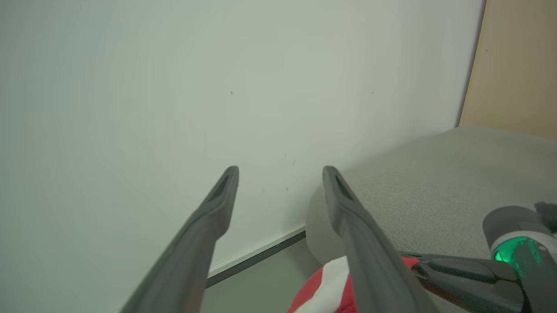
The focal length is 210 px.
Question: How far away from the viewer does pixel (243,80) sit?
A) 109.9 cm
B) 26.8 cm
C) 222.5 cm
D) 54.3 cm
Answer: D) 54.3 cm

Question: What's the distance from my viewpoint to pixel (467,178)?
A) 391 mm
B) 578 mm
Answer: B) 578 mm

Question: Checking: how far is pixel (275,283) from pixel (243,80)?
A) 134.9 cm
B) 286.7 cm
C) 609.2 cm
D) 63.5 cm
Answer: D) 63.5 cm

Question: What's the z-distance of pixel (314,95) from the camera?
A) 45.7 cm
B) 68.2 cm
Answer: B) 68.2 cm

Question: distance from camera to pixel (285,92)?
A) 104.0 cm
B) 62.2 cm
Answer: B) 62.2 cm

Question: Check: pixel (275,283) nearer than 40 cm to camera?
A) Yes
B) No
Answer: B) No

